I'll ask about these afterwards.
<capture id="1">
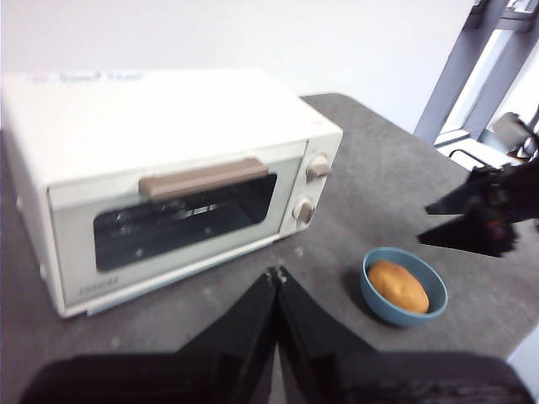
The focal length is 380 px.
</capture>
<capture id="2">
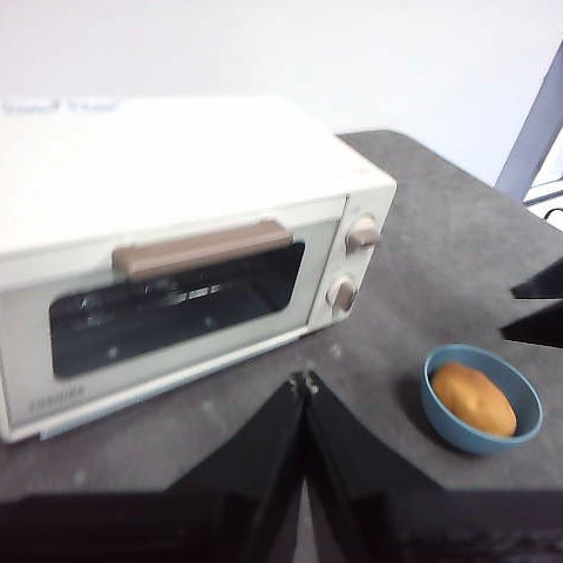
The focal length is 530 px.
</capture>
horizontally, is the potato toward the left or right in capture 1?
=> Right.
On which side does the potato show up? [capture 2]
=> Right.
